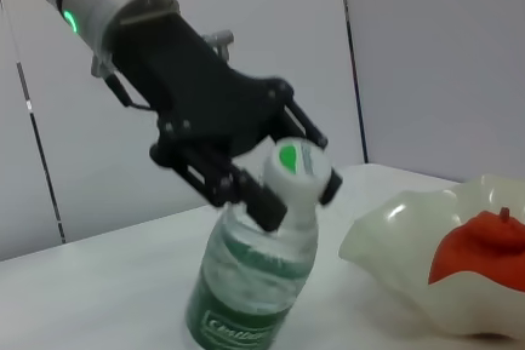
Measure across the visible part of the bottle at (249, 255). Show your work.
Actual span ≈ 6.0 cm
Edge pixels: (209, 237), (305, 281)
Span in pixels = √((305 − 209)² + (281 − 237)²) = 106 px
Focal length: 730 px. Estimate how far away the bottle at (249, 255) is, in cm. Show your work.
Depth = focal length × actual span ÷ span in pixels = 730 × 6.0 ÷ 106 = 41.3 cm
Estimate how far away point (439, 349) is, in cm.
46.2
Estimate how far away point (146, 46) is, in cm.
37.7
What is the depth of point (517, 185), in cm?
58.9
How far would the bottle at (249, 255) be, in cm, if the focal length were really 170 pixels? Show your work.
Depth = focal length × actual span ÷ span in pixels = 170 × 6.0 ÷ 106 = 9.6 cm
